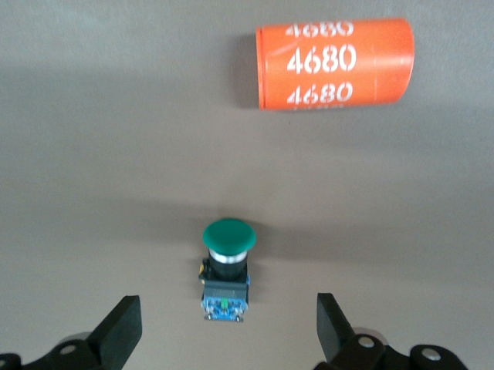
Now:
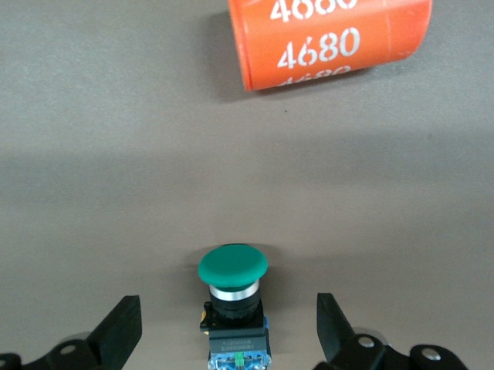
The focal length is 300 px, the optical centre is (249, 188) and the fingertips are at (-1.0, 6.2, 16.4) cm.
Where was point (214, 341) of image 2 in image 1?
[208, 288]
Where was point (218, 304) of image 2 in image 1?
[214, 262]
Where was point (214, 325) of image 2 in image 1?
[209, 277]
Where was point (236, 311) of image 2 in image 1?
[227, 270]
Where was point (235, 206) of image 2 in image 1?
[237, 190]
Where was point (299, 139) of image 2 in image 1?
[297, 146]
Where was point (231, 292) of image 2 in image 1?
[225, 256]
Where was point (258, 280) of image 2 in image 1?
[247, 250]
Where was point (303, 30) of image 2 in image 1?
[310, 80]
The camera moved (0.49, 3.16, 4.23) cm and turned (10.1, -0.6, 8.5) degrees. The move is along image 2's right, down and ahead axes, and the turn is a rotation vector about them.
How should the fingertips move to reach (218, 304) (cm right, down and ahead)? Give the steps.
In image 1: (214, 262)
Lens distortion: small
Without the rotation = (214, 262) rotated by (-10.1, 0.6, -8.5) degrees = (231, 326)
Shift in y = 326 - 304 = 22 px
Pixels from centre = 326 - 188 = 138 px
Depth = (focal length * move down - pixels from centre * move ahead) / shift = (300 * 3.16 - 138 * 4.23) / 22 = (948 - 583.74) / 22 = 364.26 / 22 = 16.6 cm
Right of the camera = (x - centre x) * depth / focal length = (218 - 249) * 16.6 / 300 = -1.7 cm
Down from the camera = (y - centre y) * depth / focal length = (304 - 188) * 16.6 / 300 = 6.4 cm
Offset = (right, down, depth) - fingertips = (-1.7, 6.4, 16.6) - (-1.0, 6.2, 16.4) = (-0.7, 0.2, 0.2) cm
Between the fingers? yes
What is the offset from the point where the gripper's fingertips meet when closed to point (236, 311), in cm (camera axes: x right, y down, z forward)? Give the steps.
In image 1: (227, 270)
Lens distortion: small
Without the rotation = (227, 270) rotated by (-10.1, 0.6, -8.5) degrees = (246, 332)
Shift in y = 332 - 311 = 21 px
Pixels from centre = 332 - 188 = 144 px
Depth = (focal length * move down - pixels from centre * move ahead) / shift = (300 * 3.16 - 144 * 4.23) / 21 = (948 - 609.12) / 21 = 338.88 / 21 = 16.1 cm
Right of the camera = (x - centre x) * depth / focal length = (236 - 249) * 16.1 / 300 = -0.7 cm
Down from the camera = (y - centre y) * depth / focal length = (311 - 188) * 16.1 / 300 = 6.6 cm
Offset = (right, down, depth) - fingertips = (-0.7, 6.6, 16.1) - (-1.0, 6.2, 16.4) = (0.3, 0.4, -0.3) cm
Between the fingers? yes
